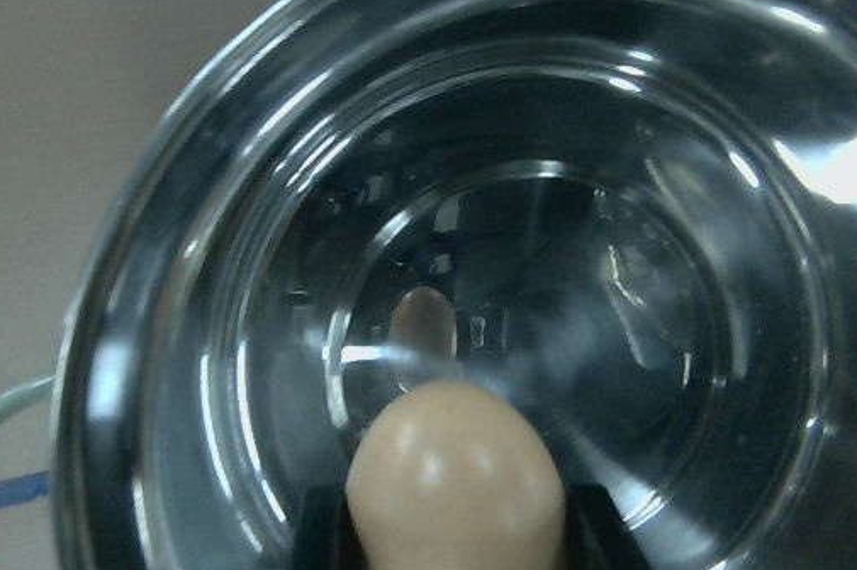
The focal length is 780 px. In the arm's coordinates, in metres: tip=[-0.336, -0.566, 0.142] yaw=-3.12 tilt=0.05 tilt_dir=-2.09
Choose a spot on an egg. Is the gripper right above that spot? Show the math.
Egg: at (453, 487)
Where the gripper would land: (454, 535)
Gap right in the image ≈ -0.002 m
Gap up in the image ≈ 0.016 m
Image right, in the arm's axes = (cos(yaw), sin(yaw)) = (cos(-3.12), sin(-3.12)) = (-1.000, -0.022)
Image up, in the arm's axes = (-sin(yaw), cos(yaw)) = (0.022, -1.000)
Move = gap right × image right + gap up × image up = -0.002 × (-1.000, -0.022) + 0.016 × (0.022, -1.000) = (0.002, -0.016) m
Goal = tip + move = (-0.336, -0.566) + (0.002, -0.016) = (-0.334, -0.582) m
Length of the move = √(0.002² + (-0.016)²) = 0.016 m
Lined up (within 0.02 m)? 0.016 < 0.02, so yes
